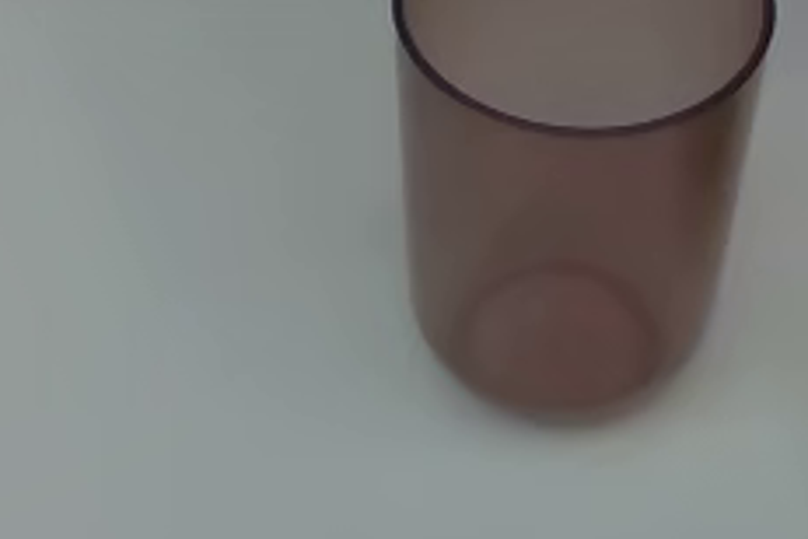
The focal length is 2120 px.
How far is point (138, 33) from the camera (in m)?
0.547
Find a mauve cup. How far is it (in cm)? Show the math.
Pixel: (582, 22)
Edges: (404, 148), (743, 148)
Apparent size = 743 - 404 = 339 px
Physical size ≈ 6.6 cm
Depth = focal length × physical size / apparent size = 2120 × 6.6 / 339 = 41.3 cm
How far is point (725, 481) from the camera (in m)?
0.456
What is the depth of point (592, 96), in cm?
44.6
